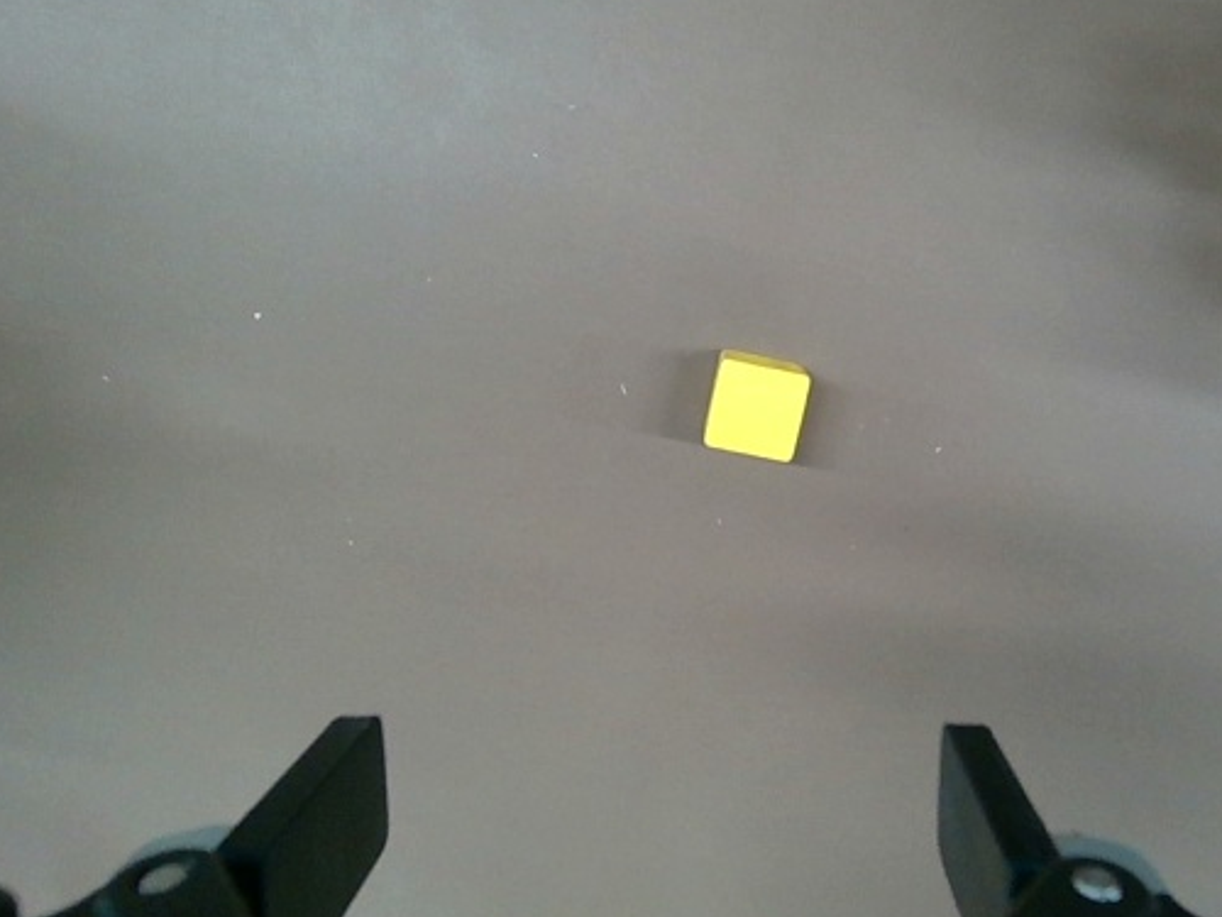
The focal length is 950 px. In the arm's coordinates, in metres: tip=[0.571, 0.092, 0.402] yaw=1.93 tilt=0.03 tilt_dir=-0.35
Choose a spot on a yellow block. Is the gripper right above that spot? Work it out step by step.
Yellow block: pixel (758, 392)
Going straight down, the gripper lands at: (719, 422)
Offset right in the picture ≈ 0.022 m
Offset up in the picture ≈ 0.016 m
Picture right, in the arm's axes = (cos(yaw), sin(yaw)) = (cos(1.93), sin(1.93)) = (-0.352, 0.936)
Picture up, in the arm's axes = (-sin(yaw), cos(yaw)) = (-0.936, -0.352)
Move = offset right × picture right + offset up × picture up = 0.022 × (-0.352, 0.936) + 0.016 × (-0.936, -0.352) = (-0.023, 0.015) m
Target = tip + move = (0.571, 0.092) + (-0.023, 0.015) = (0.548, 0.107) m
Distance to move = √((-0.023)² + 0.015²) = 0.027 m
Lined up (within 0.02 m)? 0.027 ≥ 0.02, so no
